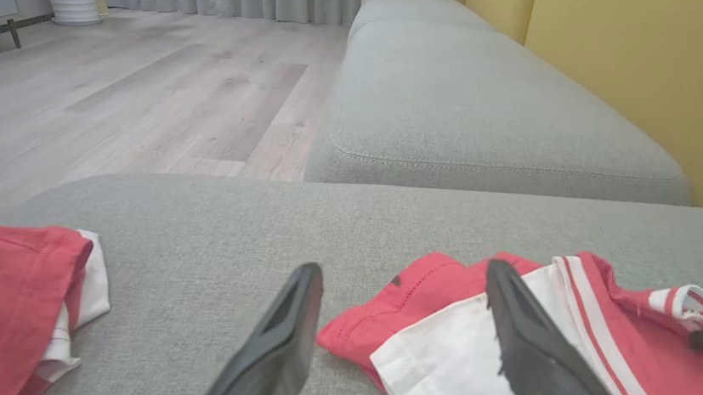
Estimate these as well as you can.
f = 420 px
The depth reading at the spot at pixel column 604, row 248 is 29.8 centimeters.
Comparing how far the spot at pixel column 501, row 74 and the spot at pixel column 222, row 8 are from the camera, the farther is the spot at pixel column 222, row 8.
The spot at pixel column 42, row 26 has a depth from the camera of 290.9 centimeters.
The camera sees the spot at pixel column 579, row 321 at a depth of 19.2 centimeters.
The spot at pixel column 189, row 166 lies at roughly 126.3 centimeters from the camera.
